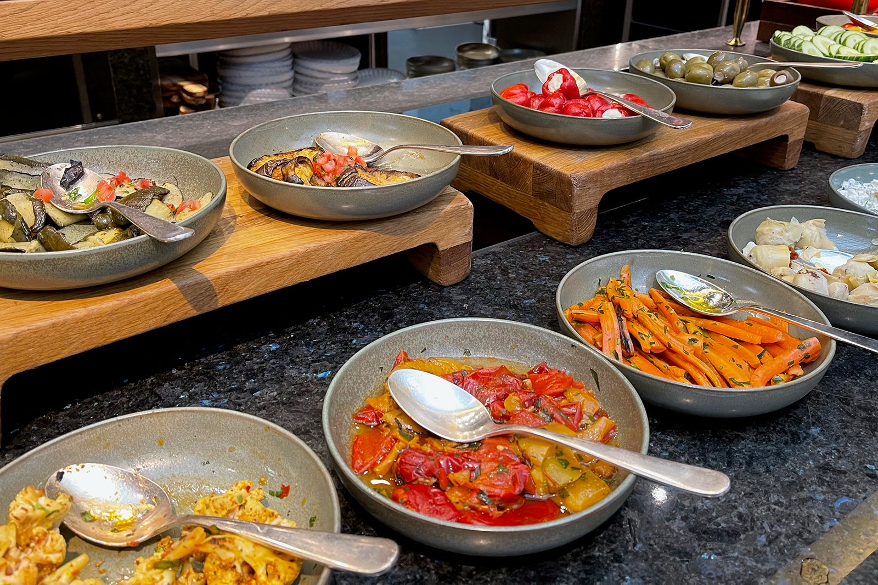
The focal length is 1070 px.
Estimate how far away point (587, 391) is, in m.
0.857
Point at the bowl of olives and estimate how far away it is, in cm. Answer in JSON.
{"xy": [718, 79], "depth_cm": 135.6}
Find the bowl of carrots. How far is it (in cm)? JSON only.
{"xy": [694, 339], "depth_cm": 93.2}
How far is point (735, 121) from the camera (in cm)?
130.9
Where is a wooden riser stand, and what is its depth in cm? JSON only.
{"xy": [610, 168], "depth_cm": 114.6}
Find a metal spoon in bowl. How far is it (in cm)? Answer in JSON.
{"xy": [153, 513], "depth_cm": 75.3}
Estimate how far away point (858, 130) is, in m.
1.453
